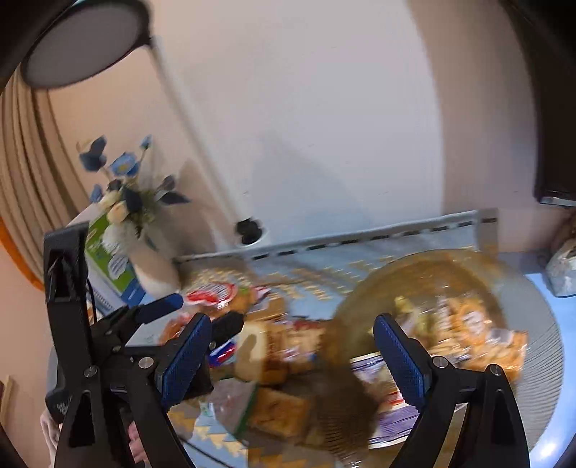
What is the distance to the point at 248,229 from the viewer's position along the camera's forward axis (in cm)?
29.1

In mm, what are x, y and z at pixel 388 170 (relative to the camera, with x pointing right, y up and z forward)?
(129, 107, 253)

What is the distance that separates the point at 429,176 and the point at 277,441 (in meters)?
0.360

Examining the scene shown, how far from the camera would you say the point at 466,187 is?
0.724 ft

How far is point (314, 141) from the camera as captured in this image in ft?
0.855

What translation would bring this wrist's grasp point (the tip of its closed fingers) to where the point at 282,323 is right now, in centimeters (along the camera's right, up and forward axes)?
(-1.0, -5.2, 13.7)

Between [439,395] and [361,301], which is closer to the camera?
[439,395]

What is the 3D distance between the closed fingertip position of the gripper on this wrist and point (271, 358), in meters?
0.129

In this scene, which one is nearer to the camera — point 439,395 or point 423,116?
point 439,395

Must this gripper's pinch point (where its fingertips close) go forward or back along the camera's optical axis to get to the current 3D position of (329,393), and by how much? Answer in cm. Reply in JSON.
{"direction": "forward", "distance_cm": 5.2}

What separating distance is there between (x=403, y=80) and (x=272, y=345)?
0.340 metres

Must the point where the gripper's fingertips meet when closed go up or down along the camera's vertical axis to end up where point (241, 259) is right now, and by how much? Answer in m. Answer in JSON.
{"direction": "up", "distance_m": 0.026}

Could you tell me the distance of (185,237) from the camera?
480mm

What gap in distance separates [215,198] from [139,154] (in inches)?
7.46

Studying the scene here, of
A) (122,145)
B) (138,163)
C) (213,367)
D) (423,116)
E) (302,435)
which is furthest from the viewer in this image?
(122,145)

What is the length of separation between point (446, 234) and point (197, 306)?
33.5 cm

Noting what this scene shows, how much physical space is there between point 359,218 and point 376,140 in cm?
12.0

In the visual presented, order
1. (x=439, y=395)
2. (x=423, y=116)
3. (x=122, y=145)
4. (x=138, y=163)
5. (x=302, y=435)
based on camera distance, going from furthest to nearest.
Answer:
1. (x=122, y=145)
2. (x=138, y=163)
3. (x=423, y=116)
4. (x=302, y=435)
5. (x=439, y=395)

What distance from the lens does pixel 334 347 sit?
20.8 cm

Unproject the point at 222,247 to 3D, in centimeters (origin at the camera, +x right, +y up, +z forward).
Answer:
(-14.4, 1.2, 46.2)

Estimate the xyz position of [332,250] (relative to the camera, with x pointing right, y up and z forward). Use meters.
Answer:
(0.054, 0.003, 0.275)

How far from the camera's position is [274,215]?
1.185 ft

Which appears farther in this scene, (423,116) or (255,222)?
(255,222)

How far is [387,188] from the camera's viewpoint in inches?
10.64

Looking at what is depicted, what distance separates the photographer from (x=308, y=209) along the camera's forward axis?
33.4cm

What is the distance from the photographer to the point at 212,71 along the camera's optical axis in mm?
218

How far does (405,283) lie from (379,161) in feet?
0.518
